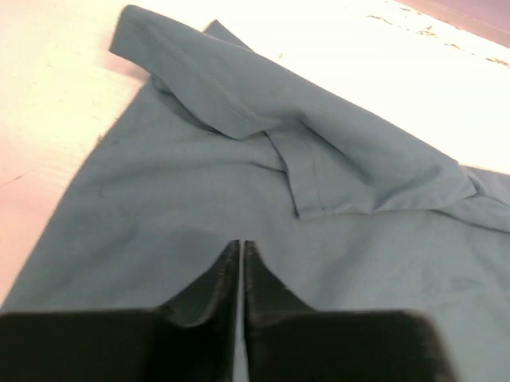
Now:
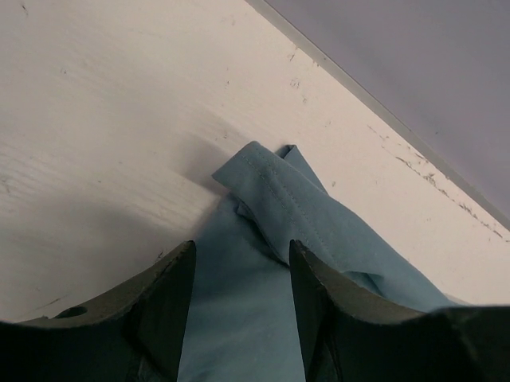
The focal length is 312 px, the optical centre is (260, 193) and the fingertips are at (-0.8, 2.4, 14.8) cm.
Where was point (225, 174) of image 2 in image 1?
[119, 46]
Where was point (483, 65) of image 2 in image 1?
out of view
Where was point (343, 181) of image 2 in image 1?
[291, 49]
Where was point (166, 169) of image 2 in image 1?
[92, 66]
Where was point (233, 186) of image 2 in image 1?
[129, 55]
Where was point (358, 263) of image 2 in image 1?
[269, 102]
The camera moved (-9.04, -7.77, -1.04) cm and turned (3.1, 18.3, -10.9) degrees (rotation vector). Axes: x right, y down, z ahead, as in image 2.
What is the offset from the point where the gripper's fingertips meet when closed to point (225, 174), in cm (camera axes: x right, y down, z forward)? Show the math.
Same point in image 1: (119, 46)
Lens distortion: small
Without the rotation = (119, 46) rotated by (-3.1, -18.3, 10.9) degrees = (19, -1)
Parallax in x = 19 - 225 = -206 px
Pixels from centre = 19 - 260 = -241 px
Depth = (focal length * move right - pixels from centre * move ahead) / parallax = (312 * (-9.04) - (-241) * (-1.04)) / (-206) = (-2820.48 - 250.64) / (-206) = -3071.12 / (-206) = 14.9 cm
Right of the camera = (x - centre x) * depth / focal length = (225 - 260) * 14.9 / 312 = -1.7 cm
Down from the camera = (y - centre y) * depth / focal length = (174 - 193) * 14.9 / 312 = -0.9 cm
From the fingertips = (right, down, depth) - fingertips = (-1.7, -0.9, 14.9) - (-0.8, 2.4, 14.8) = (-0.9, -3.3, 0.1) cm
Would the fingertips close on that exact spot? no
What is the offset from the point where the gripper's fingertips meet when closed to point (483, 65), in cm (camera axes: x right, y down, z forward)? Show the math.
Same point in image 1: out of view, so can't triangulate
Estimated depth: about 20.3 cm
Right of the camera: about 14.8 cm
Down from the camera: about -8.5 cm
From the fingertips = (right, down, depth) - fingertips = (14.8, -8.5, 20.3) - (-0.8, 2.4, 14.8) = (15.6, -10.9, 5.5) cm
Would the fingertips close on that exact spot? no
